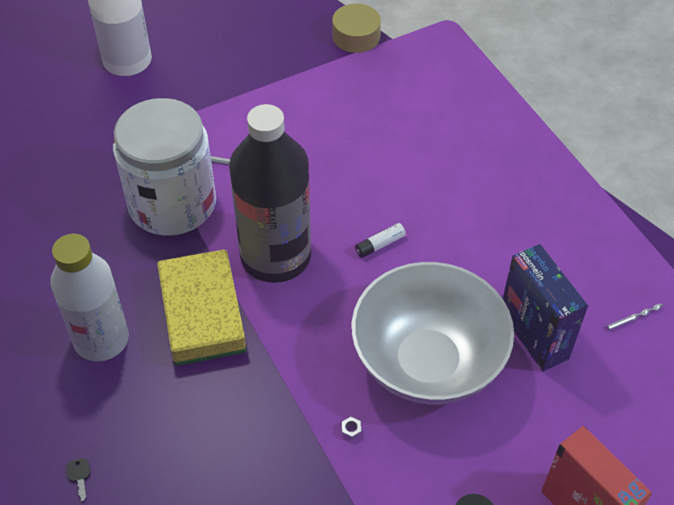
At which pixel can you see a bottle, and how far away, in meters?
(88, 300), 0.879 meters

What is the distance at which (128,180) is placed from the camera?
98.1cm

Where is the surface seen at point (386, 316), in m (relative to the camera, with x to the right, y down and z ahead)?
(0.045, 0.059, 0.964)

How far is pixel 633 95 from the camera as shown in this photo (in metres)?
2.10

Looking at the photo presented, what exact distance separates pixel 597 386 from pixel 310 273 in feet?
0.93

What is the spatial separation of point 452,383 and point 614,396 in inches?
5.63

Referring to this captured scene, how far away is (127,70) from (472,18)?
122.6 cm

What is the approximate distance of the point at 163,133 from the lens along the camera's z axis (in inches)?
38.18

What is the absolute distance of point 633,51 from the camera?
7.144 feet

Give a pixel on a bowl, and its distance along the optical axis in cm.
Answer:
[432, 332], 96.9 cm

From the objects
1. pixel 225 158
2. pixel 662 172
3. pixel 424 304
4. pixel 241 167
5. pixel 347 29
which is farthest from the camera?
pixel 662 172

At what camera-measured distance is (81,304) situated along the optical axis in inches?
34.68

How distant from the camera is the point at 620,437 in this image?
91.2 cm

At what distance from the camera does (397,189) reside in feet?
3.52

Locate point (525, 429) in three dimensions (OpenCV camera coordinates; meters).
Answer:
(0.163, 0.153, 0.916)

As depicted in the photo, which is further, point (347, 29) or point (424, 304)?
point (347, 29)

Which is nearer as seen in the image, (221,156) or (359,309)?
(359,309)

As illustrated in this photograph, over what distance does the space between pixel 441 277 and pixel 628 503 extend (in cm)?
27.2

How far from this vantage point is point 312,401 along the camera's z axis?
93.2 centimetres
